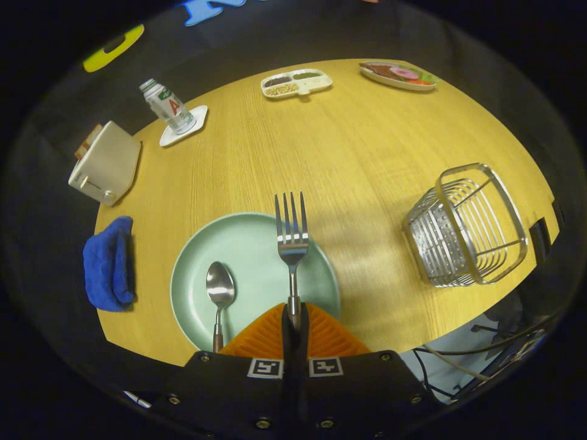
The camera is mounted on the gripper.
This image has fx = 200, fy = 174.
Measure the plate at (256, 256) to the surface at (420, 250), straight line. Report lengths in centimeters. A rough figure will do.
That's roughly 18 centimeters.

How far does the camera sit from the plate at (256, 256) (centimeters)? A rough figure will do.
The depth is 22 centimeters.

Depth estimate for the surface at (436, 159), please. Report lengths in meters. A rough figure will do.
About 0.23 meters.

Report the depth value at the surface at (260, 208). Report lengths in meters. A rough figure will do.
Maybe 0.26 meters.

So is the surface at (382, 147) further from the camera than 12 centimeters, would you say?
Yes

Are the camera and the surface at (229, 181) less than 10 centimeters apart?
No

